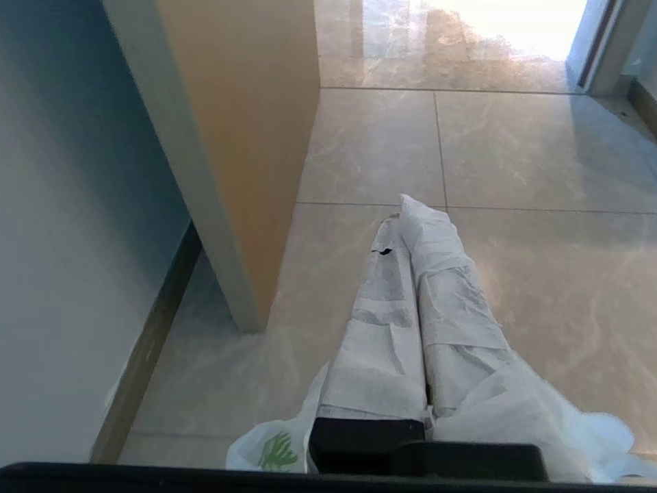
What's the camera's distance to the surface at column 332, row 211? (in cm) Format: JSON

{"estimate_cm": 116.2}

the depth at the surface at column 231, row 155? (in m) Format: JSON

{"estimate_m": 0.689}

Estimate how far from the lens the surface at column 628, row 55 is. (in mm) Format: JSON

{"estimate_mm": 1392}

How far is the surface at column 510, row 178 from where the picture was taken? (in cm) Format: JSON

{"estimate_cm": 121.1}

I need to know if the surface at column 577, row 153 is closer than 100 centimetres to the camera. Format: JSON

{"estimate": false}

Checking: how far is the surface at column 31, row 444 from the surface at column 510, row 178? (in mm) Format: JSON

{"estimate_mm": 1176}

